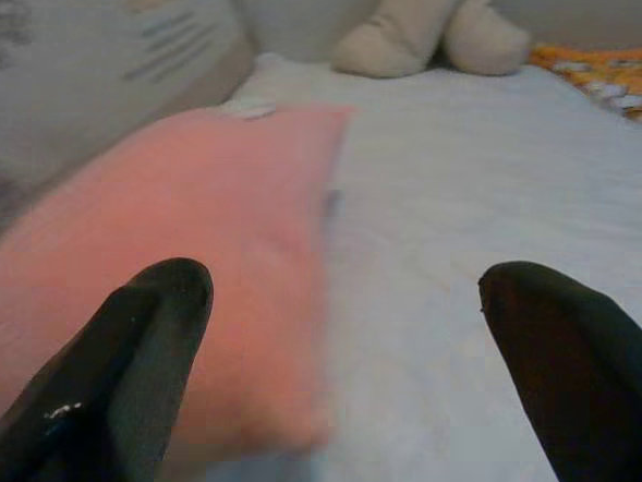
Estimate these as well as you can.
pixel x=21, y=231 depth value (cm) = 29.7
pixel x=451, y=480 z-depth (cm) = 28.1
distance from camera to pixel x=251, y=277 (cm) = 25.9
pixel x=606, y=365 camera distance (cm) = 6.5
pixel x=198, y=43 depth estimate (cm) = 82.7
depth at pixel x=549, y=434 (cm) = 8.0
pixel x=636, y=362 z distance from camera (cm) = 6.4
